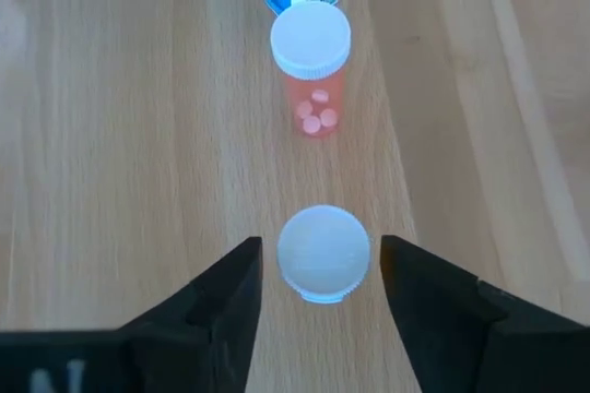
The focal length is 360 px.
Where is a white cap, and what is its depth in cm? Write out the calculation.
Location: (323, 247)
Edges: (290, 219), (357, 285)
Size in the image = sqrt((357 - 290)^2 + (285 - 219)^2) = 94 px
Actual size: about 2.6 cm
Depth = focal length * actual size / size in the image = 360 * 2.6 / 94 = 10.0 cm
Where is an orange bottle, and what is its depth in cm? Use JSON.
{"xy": [311, 33], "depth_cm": 11.8}
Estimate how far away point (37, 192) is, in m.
0.19
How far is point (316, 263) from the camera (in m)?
0.10
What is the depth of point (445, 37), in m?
0.23
